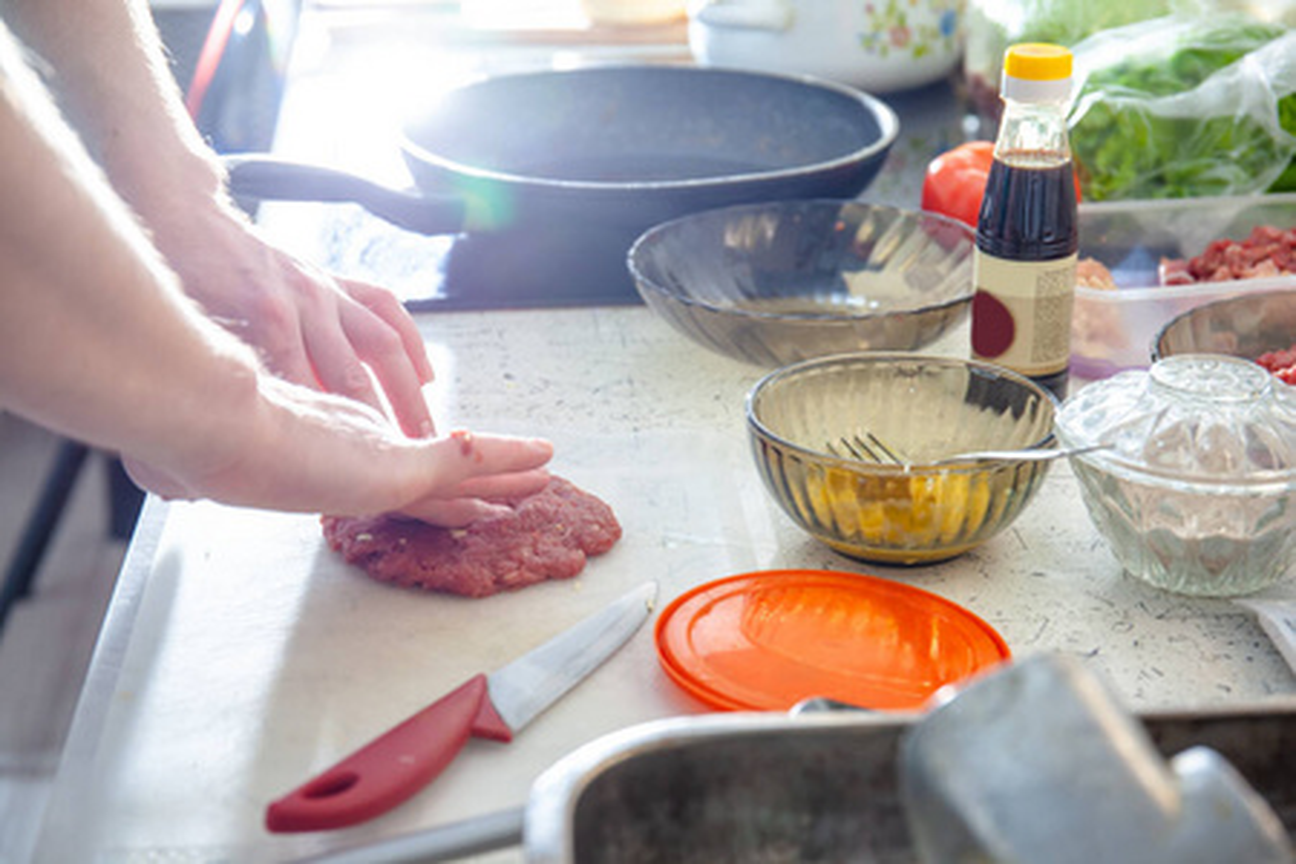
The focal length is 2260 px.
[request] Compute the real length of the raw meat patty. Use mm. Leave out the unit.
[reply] 124
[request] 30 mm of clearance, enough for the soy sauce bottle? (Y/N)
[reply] N.
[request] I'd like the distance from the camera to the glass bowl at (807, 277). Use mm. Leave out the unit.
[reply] 1235
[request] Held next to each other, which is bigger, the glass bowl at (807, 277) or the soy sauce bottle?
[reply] glass bowl
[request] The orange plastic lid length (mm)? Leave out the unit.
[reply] 141
